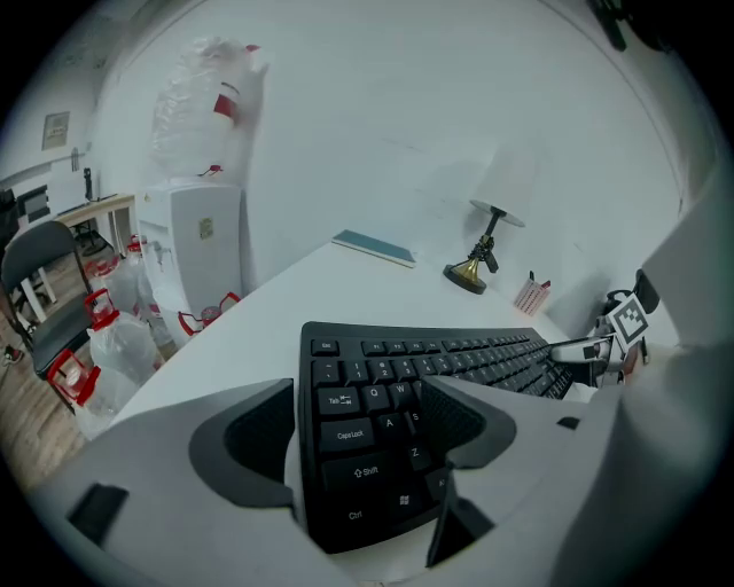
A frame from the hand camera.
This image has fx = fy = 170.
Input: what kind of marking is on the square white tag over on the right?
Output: it has a blocky black and white square pattern, like a printed marker code.
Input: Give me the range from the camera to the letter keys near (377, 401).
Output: Seen from the camera, the letter keys near (377, 401) lies at a depth of 89 millimetres.
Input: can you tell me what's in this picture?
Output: a gripper is held over a black keyboard on a white desk with a small lamp, and there's a white water dispenser and some big plastic jugs off to the left.
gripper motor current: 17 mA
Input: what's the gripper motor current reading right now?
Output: the gripper motor current is 17 mA.
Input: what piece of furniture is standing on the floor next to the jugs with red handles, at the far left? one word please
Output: chair
